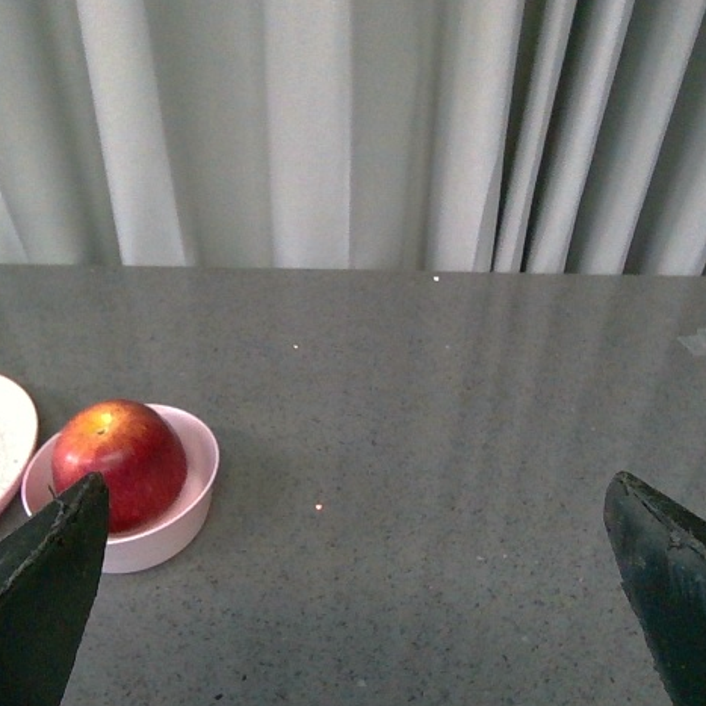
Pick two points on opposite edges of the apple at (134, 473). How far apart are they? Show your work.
True size ≈ 7.9 cm
Edges: (68, 423), (173, 502)
Apparent size = √((173 − 68)² + (502 − 423)²) = 131 px
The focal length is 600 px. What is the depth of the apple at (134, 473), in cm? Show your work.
Depth = focal length × true size ÷ apparent size = 600 × 7.9 ÷ 131 = 36.2 cm
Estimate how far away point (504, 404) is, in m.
0.506
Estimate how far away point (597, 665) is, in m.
0.318
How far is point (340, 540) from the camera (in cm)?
38.8
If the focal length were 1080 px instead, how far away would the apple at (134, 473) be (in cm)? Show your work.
Depth = focal length × true size ÷ apparent size = 1080 × 7.9 ÷ 131 = 65.1 cm
